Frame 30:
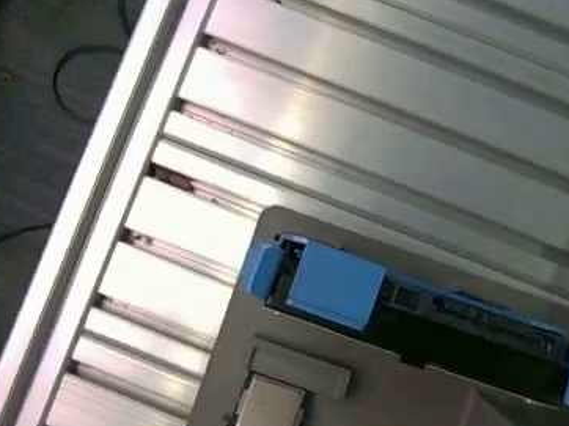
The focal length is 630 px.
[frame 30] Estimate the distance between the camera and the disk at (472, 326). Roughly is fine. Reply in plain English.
Approximately 194 mm.
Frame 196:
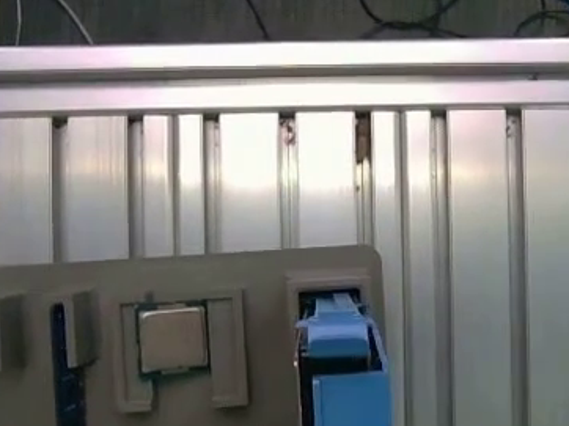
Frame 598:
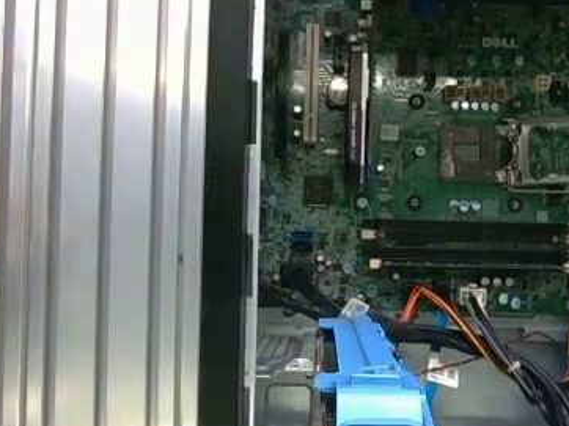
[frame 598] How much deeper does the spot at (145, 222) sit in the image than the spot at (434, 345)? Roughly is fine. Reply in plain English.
About 84 mm further away.
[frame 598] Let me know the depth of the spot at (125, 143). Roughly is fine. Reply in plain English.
That's 492 mm.
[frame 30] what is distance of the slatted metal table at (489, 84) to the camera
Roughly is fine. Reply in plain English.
Looks like 357 mm.
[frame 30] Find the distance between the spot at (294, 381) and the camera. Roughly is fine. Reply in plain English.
The depth is 334 mm.
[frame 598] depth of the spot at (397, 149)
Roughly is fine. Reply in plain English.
That's 459 mm.
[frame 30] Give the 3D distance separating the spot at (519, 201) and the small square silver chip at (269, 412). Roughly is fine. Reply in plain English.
It's about 182 mm.
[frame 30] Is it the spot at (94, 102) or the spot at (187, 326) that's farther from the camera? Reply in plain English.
The more distant is the spot at (94, 102).
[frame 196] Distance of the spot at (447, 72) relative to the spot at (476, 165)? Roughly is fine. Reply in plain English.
53 mm or so.
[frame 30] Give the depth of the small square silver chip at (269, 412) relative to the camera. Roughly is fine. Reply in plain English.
Around 332 mm.
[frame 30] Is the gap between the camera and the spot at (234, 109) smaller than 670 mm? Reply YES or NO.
YES
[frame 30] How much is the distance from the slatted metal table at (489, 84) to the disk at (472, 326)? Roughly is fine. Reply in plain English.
I get 206 mm.
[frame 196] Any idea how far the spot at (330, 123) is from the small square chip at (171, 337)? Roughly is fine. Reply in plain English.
137 mm or so.
